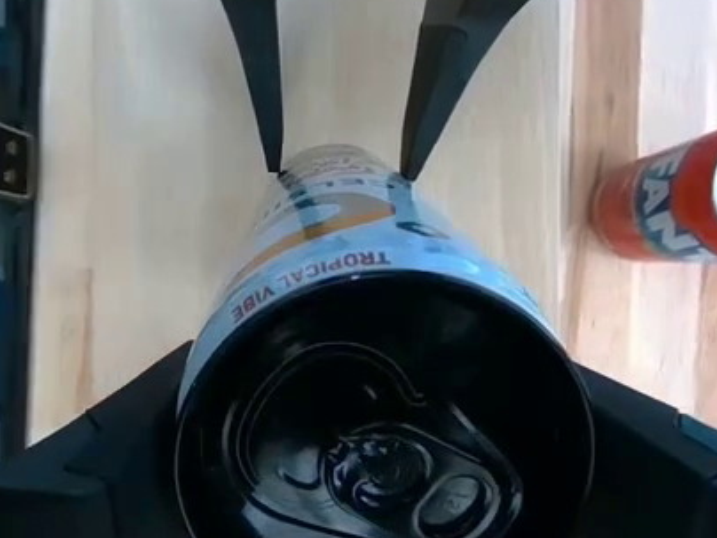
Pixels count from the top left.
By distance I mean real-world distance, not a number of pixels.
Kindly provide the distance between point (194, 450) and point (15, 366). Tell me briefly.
It's about 38.0 centimeters.
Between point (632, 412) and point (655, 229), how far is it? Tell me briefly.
Estimated: 26.4 centimeters.
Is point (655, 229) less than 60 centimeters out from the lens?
Yes
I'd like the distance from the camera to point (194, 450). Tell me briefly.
It's about 7.3 centimeters away.
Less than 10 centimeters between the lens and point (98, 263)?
No
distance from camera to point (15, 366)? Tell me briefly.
It's 38.2 centimeters away.
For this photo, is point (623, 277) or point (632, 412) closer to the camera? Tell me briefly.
Point (632, 412) is nearer the lens.
